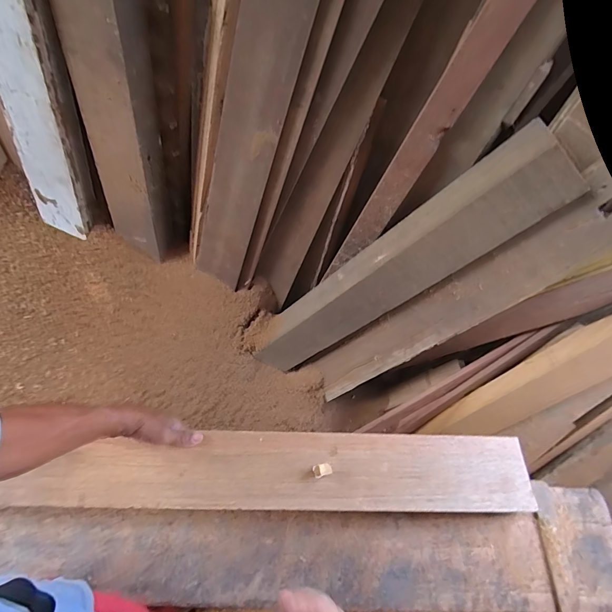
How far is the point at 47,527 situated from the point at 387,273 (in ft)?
2.366

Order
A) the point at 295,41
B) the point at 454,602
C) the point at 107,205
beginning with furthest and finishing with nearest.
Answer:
1. the point at 107,205
2. the point at 454,602
3. the point at 295,41

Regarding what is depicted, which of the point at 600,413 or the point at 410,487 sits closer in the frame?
the point at 410,487

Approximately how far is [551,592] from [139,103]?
103.3cm

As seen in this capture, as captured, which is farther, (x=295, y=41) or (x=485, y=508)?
(x=485, y=508)

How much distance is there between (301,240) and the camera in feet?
2.582

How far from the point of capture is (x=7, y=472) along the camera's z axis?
1.289ft

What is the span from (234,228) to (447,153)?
1.384 ft

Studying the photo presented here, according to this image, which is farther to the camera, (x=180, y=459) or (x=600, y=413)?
(x=600, y=413)

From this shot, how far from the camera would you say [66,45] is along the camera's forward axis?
20.97 inches

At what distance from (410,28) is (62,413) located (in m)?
0.719

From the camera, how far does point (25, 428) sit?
15.91 inches

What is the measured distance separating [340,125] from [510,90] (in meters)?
0.256

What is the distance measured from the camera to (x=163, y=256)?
856mm

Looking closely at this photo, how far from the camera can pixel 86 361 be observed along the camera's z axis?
2.898 ft

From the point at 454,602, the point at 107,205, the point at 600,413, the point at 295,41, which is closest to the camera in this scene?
the point at 295,41

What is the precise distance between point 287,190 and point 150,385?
0.584 meters

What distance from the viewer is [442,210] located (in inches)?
23.66

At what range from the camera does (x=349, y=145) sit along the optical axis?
639 mm

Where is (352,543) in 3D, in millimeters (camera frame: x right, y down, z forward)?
(78, 401, 598)

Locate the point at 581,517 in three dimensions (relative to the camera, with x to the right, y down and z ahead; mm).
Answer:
(493, 379, 635)

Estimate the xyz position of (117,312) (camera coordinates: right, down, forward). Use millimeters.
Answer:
(-459, 15, 864)

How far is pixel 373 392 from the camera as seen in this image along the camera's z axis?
1100mm
